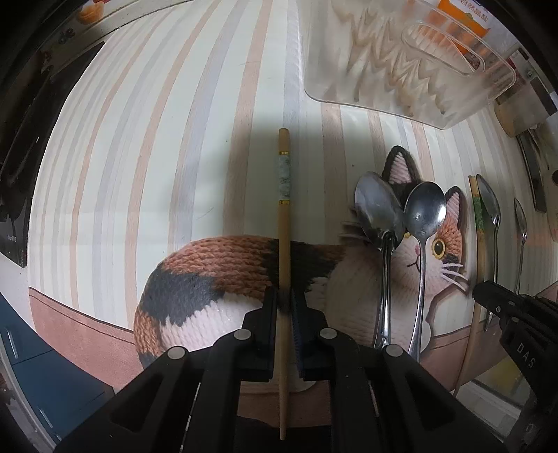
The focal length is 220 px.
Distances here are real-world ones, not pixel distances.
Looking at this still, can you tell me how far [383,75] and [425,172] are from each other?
0.279 ft

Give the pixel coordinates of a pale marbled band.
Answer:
(284,177)

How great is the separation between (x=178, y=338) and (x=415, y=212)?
0.186 m

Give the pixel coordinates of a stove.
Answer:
(21, 104)

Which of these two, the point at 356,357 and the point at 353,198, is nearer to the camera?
the point at 356,357

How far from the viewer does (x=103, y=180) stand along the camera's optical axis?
0.439ft

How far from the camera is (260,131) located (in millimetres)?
139

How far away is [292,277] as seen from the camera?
0.131 meters

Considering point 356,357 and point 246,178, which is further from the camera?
point 246,178

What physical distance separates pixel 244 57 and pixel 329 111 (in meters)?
0.101

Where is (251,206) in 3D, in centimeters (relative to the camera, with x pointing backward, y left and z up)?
(-13.5, 1.8, 1.9)

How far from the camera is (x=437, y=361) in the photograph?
12.7 cm

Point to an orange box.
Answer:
[464,17]

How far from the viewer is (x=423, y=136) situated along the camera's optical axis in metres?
0.143

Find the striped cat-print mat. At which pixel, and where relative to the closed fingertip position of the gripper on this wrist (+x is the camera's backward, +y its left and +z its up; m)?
(139,139), offset (-0.007, 0.119, 0.117)

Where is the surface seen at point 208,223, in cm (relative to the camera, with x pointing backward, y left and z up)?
(-13.3, 4.7, 0.8)

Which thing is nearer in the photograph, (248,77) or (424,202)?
(424,202)

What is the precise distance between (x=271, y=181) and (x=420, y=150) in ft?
0.427

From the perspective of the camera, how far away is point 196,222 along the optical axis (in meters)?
0.133

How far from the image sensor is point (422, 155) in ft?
0.465

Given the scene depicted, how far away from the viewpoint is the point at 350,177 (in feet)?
0.452
